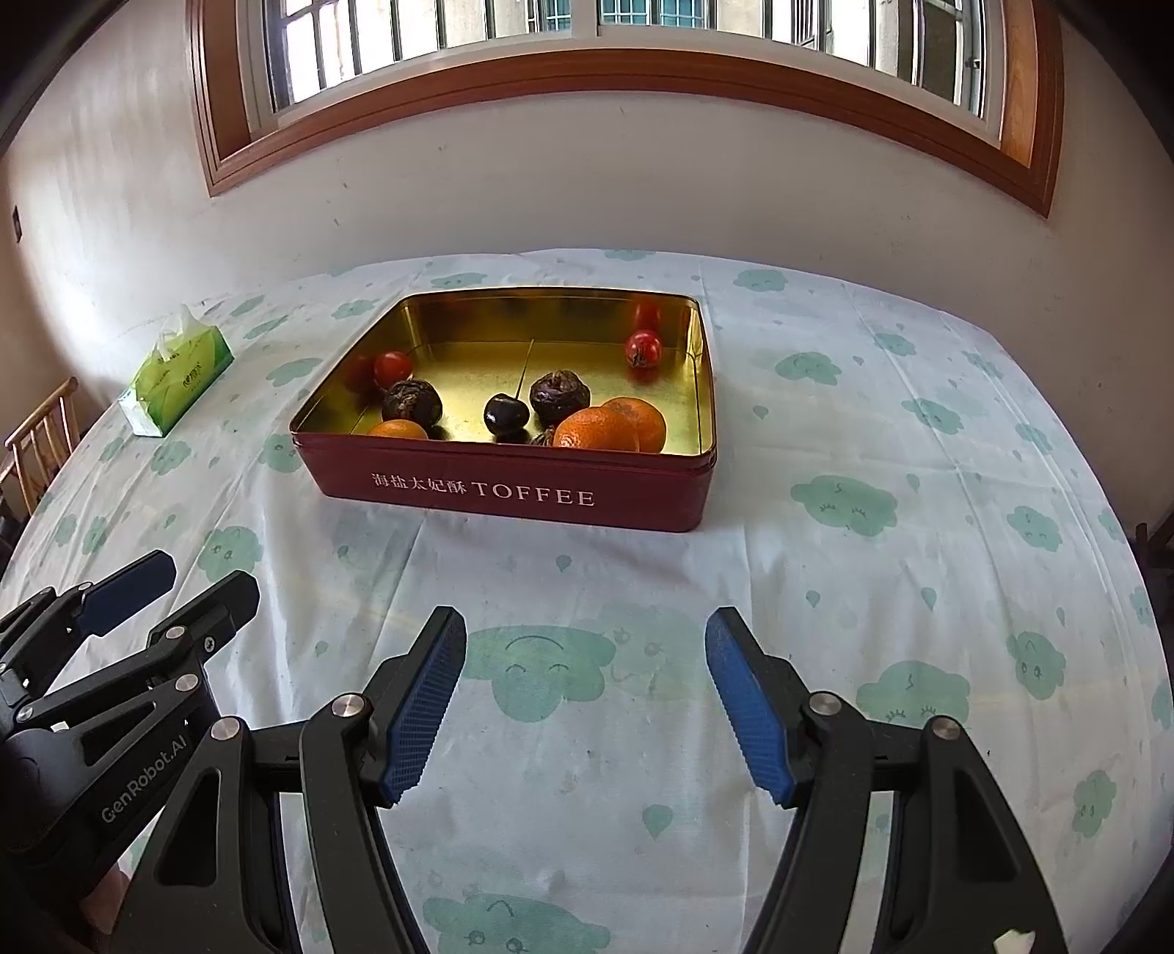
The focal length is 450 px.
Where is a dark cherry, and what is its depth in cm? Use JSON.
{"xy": [507, 415], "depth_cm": 26.3}
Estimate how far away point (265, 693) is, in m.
0.17
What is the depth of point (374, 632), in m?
0.19
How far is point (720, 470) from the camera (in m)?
0.25
